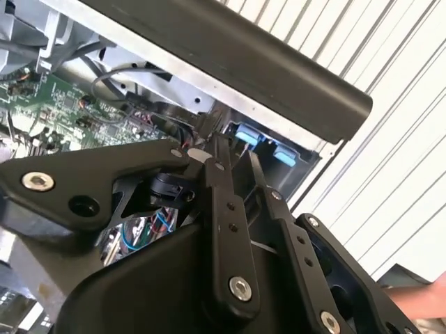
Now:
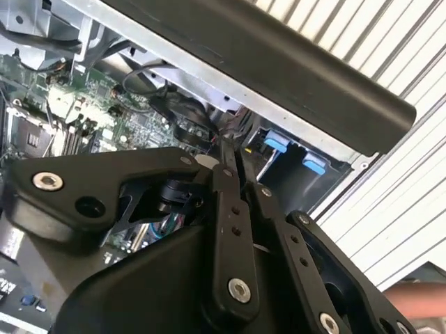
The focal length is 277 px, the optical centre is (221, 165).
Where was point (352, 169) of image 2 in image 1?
[320, 158]
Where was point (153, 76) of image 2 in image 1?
[123, 86]
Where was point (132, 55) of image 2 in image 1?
[101, 59]
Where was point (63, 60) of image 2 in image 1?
[27, 70]
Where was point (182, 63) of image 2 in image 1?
[152, 56]
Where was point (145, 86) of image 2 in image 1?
[114, 95]
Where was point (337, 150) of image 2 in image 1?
[305, 139]
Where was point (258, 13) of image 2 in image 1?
[223, 8]
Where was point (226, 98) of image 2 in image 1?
[197, 100]
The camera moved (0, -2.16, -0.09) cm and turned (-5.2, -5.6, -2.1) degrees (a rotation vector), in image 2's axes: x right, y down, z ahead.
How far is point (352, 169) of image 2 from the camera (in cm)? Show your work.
Same point in image 1: (320, 158)
Lens distortion: small
Corrected for the turn = (320, 158) rotated by (5.2, 5.6, 2.1) degrees = (353, 136)
Parallax in y = 136 − 169 = -33 px
Pixels from centre = 136 − 165 = -29 px
Depth = (focal length × move down − pixels from centre × move ahead) / parallax = (277 × (-2.16) − (-29) × (-0.09)) / (-33) = (-598.32 − 2.61) / (-33) = -600.93 / (-33) = 18.2 cm
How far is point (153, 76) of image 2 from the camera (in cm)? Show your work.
Same point in image 1: (123, 86)
Lens distortion: small
Corrected for the turn = (123, 86) rotated by (5.2, 5.6, 2.1) degrees = (153, 58)
Parallax in y = 58 − 76 = -18 px
Pixels from centre = 58 − 165 = -107 px
Depth = (focal length × move down − pixels from centre × move ahead) / parallax = (277 × (-2.16) − (-107) × (-0.09)) / (-18) = (-598.32 − 9.63) / (-18) = -607.95 / (-18) = 33.8 cm
